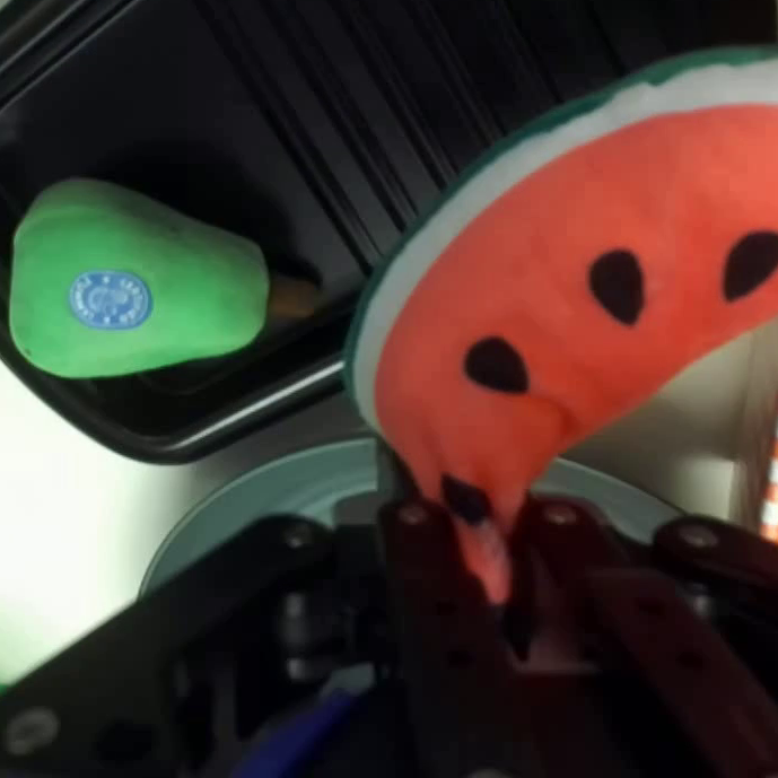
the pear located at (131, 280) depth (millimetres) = 231
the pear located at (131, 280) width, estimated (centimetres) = 5
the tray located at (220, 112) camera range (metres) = 0.27
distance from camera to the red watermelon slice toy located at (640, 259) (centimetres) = 12
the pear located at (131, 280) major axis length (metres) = 0.09
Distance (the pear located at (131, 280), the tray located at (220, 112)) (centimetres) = 7
